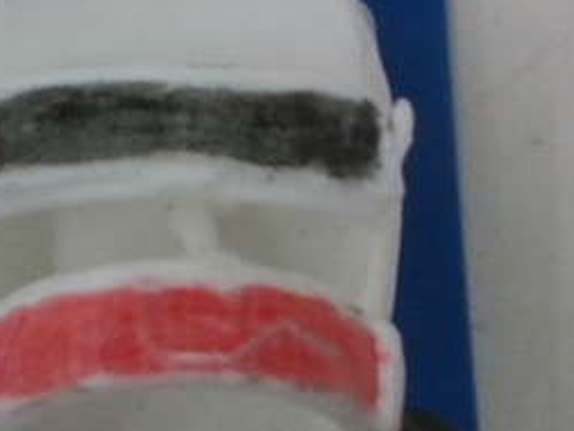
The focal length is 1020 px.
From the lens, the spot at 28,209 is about 9.6 cm away.
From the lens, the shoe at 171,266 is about 9.2 cm away.
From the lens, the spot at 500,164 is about 16.0 cm away.
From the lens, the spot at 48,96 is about 9.5 cm away.
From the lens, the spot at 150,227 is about 9.5 cm away.
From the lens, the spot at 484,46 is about 15.3 cm away.
